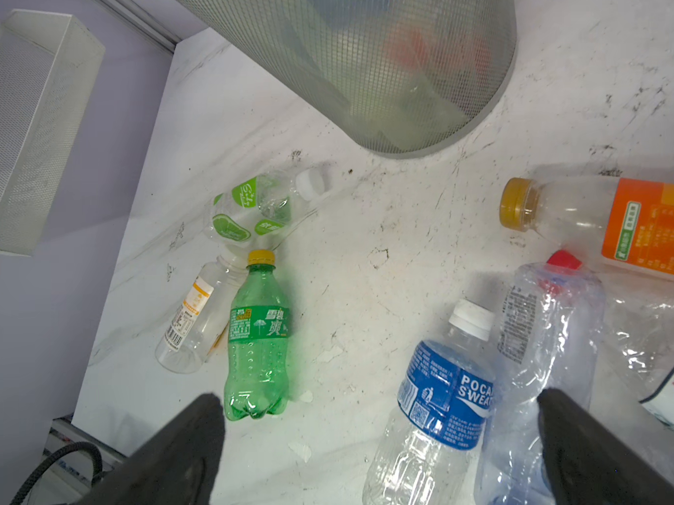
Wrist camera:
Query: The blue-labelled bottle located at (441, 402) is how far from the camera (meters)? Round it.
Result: 0.23
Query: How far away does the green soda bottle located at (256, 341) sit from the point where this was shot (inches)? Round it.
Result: 13
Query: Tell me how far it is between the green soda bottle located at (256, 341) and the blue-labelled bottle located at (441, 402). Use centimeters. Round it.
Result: 19
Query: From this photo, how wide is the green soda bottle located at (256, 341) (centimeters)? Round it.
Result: 6
